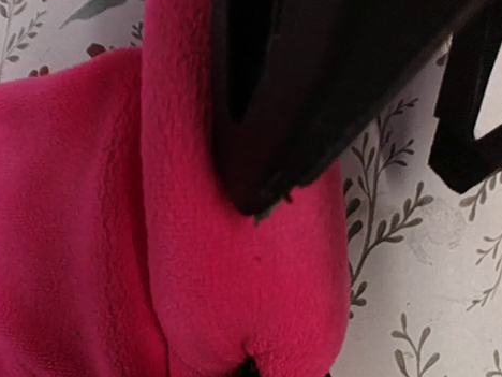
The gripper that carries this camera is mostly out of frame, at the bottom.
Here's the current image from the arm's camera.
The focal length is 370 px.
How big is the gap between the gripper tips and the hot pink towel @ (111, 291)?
Distance is 2.1 inches.
